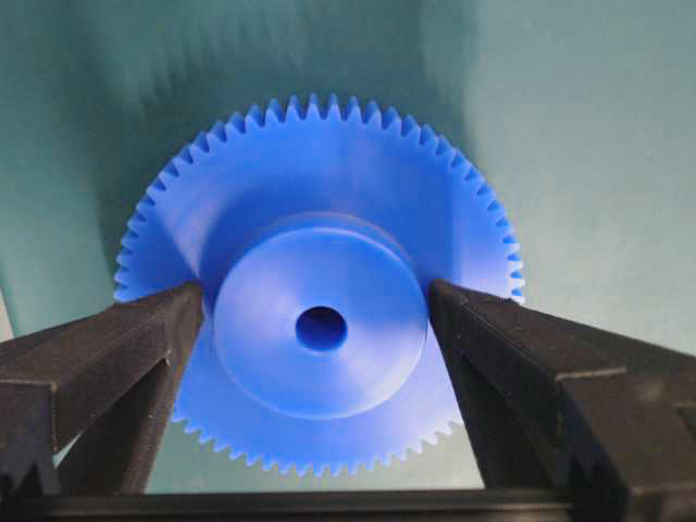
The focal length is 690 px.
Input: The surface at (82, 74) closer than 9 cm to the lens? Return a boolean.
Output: False
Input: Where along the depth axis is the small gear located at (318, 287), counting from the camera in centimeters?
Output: 16.5 cm
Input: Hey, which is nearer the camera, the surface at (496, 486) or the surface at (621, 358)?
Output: The surface at (621, 358)
